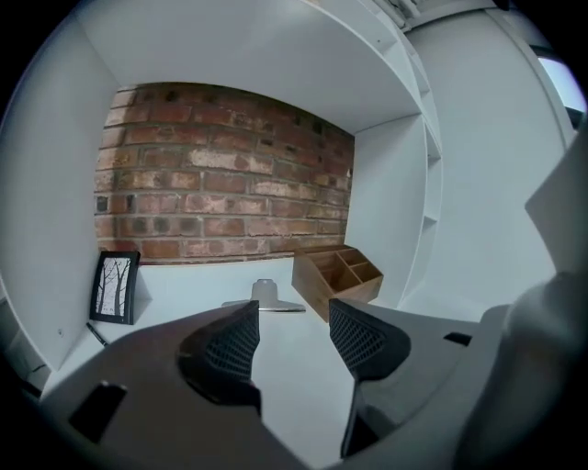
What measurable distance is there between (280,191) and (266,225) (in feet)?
0.360

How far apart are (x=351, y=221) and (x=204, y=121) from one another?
515 millimetres

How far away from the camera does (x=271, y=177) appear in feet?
1.247

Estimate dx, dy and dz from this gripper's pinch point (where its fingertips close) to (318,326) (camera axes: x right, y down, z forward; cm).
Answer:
(3.8, 13.1, 13.4)

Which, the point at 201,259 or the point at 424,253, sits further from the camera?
the point at 424,253

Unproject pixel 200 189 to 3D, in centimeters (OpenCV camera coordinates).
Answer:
(-23.5, -11.2, 30.0)

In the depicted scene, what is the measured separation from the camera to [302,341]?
8.12 inches

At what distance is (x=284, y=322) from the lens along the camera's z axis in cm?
24.8

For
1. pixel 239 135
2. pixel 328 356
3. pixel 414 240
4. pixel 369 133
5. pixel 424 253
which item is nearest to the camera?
pixel 328 356

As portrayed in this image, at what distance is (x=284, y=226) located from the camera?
43.3 cm

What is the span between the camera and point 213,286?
27.9cm

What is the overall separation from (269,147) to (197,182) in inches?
8.58

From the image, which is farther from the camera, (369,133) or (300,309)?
(369,133)

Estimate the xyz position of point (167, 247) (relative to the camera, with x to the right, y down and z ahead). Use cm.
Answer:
(-32.9, 3.5, 28.4)

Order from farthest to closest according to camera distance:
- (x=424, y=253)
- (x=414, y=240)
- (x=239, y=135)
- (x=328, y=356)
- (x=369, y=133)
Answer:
(x=424, y=253) > (x=369, y=133) > (x=239, y=135) > (x=414, y=240) > (x=328, y=356)

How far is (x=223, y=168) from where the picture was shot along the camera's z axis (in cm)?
31.4

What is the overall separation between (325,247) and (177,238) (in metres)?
0.405

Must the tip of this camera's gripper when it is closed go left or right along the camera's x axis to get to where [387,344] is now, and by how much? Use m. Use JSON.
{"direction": "right", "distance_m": 0.031}

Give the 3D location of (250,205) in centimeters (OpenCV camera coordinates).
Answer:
(-12.3, -8.0, 37.0)

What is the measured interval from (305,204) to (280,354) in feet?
1.328

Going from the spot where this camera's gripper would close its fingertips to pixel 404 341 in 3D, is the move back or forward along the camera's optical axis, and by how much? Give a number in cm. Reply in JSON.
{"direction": "back", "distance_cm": 7.3}

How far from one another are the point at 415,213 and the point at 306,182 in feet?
1.063

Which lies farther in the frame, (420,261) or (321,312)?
(420,261)

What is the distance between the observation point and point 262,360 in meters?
0.164

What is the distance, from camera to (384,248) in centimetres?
33.5

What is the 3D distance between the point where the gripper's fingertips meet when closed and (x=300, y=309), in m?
0.202

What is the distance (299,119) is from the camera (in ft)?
1.222
